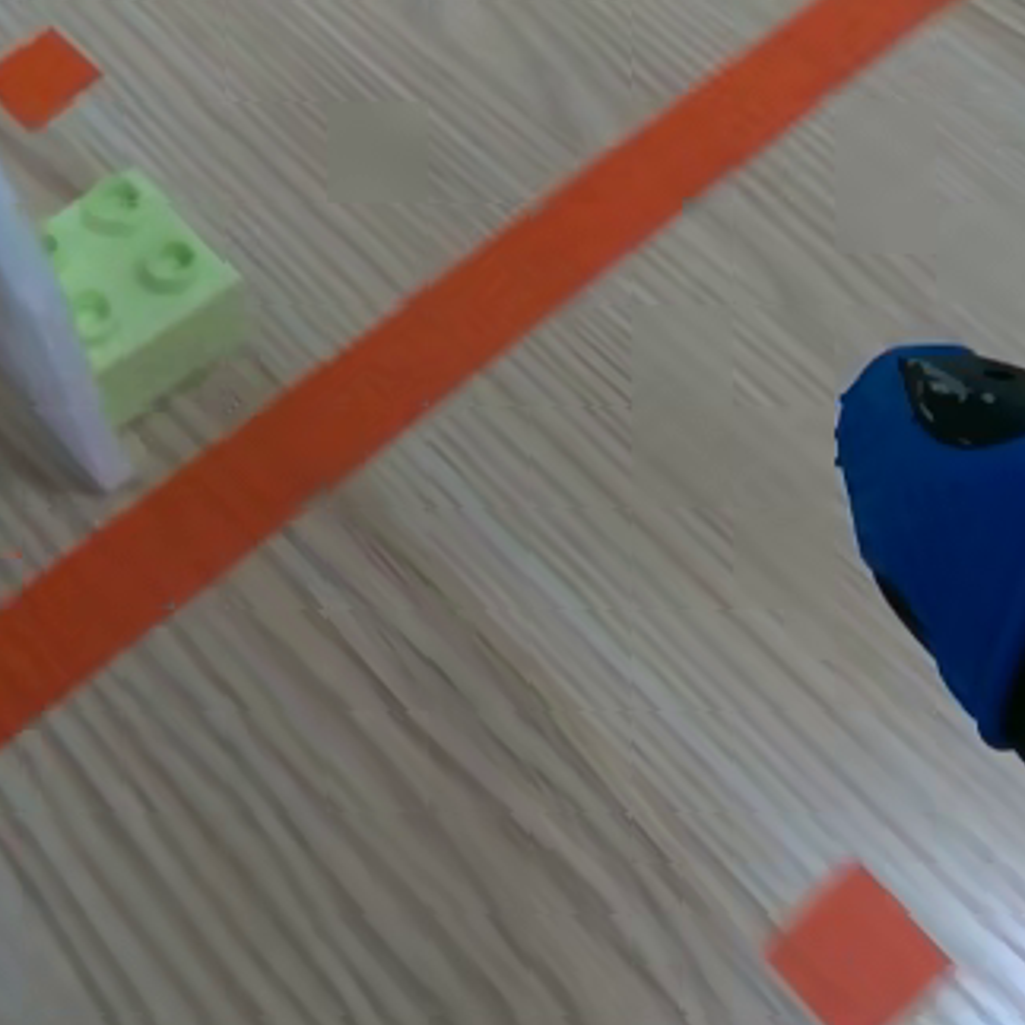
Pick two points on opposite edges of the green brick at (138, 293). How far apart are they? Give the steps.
True span: about 3.6 cm
Opposite edges: (76, 200), (192, 374)
Span in the image = sqrt((192 - 76)^2 + (374 - 200)^2) = 209 px
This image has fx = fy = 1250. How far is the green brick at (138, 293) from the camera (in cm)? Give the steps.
Depth = focal length * true span / span in the image = 1250 * 3.6 / 209 = 21.5 cm
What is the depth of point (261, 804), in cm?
18.6
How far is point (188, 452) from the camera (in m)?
0.214
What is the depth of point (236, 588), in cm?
20.2
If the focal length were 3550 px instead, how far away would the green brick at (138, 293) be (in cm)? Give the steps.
Depth = focal length * true span / span in the image = 3550 * 3.6 / 209 = 61.1 cm
